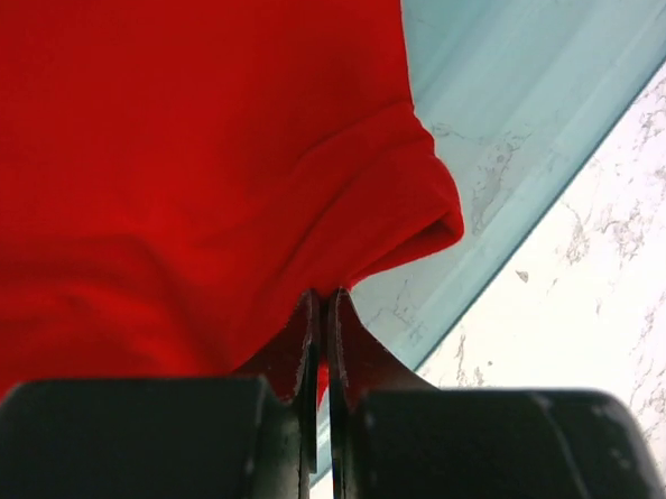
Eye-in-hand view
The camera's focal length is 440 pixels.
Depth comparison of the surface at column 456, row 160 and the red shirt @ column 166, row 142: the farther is the surface at column 456, row 160.
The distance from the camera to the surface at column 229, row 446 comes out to 31 mm.
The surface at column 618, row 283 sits 305 mm from the camera.
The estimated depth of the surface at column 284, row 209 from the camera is 202 mm.
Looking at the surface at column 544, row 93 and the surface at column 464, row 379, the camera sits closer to the surface at column 544, row 93.
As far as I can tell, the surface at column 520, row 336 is 291 mm from the camera.
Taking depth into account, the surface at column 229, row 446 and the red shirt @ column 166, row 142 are 179 mm apart.
